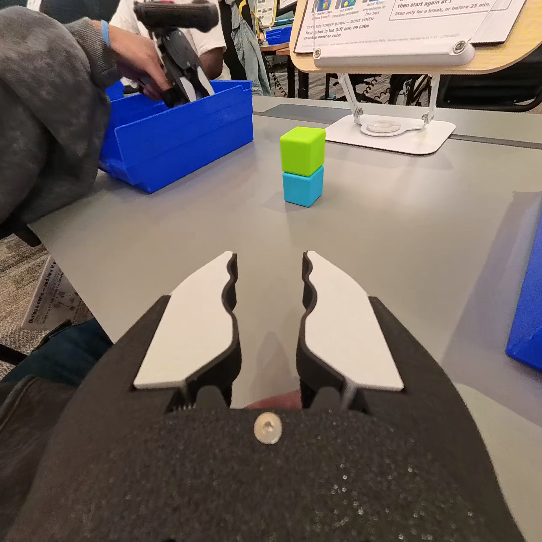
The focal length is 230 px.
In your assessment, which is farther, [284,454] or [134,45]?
[134,45]

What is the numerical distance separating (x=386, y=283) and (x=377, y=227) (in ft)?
0.276

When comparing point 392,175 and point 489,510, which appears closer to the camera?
point 489,510

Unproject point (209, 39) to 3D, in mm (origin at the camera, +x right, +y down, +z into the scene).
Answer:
(-283, -1065, 1044)

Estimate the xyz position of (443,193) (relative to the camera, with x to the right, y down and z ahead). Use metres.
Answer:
(0.228, -0.102, 0.300)

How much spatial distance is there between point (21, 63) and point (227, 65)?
1.355 metres

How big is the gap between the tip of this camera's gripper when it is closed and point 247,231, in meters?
0.154

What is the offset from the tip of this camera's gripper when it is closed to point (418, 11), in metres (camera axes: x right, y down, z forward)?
(0.188, -0.320, 0.146)

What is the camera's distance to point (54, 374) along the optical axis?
1.055 ft

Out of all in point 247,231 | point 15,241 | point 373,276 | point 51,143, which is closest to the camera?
point 373,276

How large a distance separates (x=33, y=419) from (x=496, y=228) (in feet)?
1.813

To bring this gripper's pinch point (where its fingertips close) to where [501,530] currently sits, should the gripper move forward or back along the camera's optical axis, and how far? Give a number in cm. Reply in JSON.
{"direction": "back", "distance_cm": 10.4}

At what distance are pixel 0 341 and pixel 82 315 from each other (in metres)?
0.864

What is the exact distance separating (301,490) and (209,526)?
1.6 cm

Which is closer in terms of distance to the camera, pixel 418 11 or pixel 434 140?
pixel 418 11

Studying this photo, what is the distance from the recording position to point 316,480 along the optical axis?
4.2cm

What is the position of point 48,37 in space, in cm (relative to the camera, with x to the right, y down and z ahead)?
(-28.4, -29.7, 29.0)

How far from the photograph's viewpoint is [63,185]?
0.363 metres

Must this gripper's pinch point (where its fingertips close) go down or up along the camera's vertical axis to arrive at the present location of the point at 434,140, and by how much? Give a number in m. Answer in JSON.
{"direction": "up", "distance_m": 0.219}

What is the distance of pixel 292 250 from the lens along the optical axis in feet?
0.846

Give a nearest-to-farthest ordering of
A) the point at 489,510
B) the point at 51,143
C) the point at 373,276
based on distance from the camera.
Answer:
the point at 489,510 < the point at 373,276 < the point at 51,143

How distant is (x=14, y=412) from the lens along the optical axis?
261 mm

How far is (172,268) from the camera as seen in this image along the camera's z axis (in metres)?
0.259

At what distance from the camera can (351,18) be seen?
0.332 metres

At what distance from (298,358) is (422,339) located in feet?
0.486

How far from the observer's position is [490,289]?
0.647 feet

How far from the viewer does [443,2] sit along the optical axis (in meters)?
0.276
